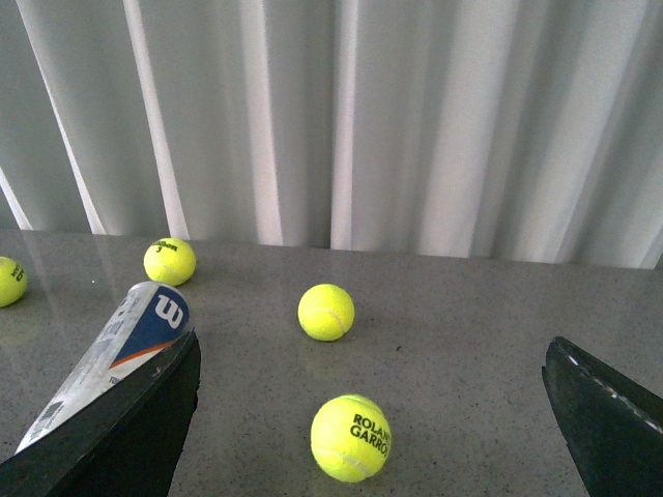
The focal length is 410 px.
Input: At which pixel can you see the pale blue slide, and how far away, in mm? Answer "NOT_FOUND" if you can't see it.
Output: NOT_FOUND
Input: How far off is the surface at (143, 122) from whoever took this picture in mm? No need to be exact.
Output: 640 mm
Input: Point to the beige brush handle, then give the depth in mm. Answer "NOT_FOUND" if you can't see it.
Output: NOT_FOUND
